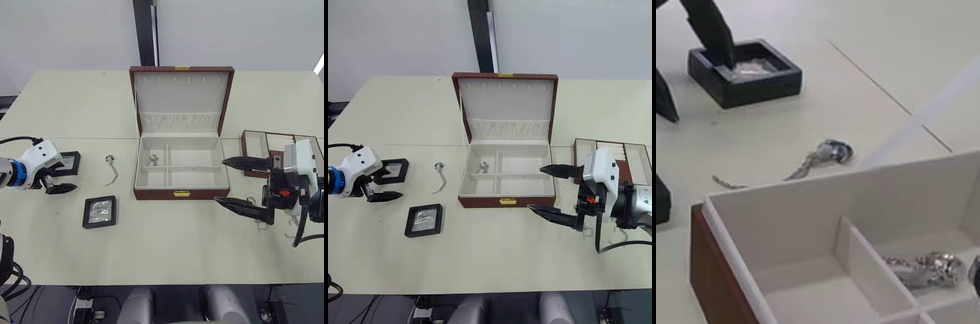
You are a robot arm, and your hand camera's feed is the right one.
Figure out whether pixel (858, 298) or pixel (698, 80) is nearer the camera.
pixel (858, 298)

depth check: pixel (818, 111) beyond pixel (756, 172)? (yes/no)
yes

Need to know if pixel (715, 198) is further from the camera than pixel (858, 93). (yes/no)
no

